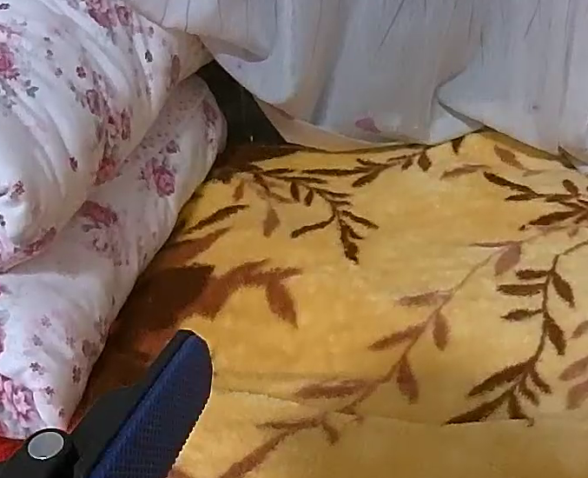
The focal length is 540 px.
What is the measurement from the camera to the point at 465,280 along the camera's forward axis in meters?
0.477

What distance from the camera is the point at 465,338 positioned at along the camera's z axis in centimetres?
41.7

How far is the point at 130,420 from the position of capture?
8.9 centimetres

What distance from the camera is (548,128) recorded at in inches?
23.90

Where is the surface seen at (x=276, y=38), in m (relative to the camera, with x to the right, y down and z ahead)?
(-0.027, -0.232, 0.595)

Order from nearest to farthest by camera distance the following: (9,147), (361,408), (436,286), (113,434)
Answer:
(113,434) < (9,147) < (361,408) < (436,286)

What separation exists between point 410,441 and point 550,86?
0.470 m

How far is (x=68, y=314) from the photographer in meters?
0.379

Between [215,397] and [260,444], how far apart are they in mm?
58

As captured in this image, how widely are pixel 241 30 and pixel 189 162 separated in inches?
6.22

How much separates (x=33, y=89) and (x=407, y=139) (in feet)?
1.641

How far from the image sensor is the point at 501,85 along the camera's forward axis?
630 millimetres

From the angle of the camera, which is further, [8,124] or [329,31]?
[329,31]

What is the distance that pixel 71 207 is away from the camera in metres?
0.371

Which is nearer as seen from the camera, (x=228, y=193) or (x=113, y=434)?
(x=113, y=434)

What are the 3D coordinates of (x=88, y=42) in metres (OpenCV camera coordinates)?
(-0.187, -0.163, 0.419)

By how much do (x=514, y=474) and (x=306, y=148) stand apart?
0.558 m

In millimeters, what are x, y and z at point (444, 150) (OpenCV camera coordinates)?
(206, -122, 706)

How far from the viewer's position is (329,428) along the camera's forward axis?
0.347 meters

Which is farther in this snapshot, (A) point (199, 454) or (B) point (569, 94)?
(B) point (569, 94)

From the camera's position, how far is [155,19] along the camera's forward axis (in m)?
0.507

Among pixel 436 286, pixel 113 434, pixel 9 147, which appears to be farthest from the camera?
pixel 436 286

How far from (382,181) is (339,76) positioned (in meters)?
0.145
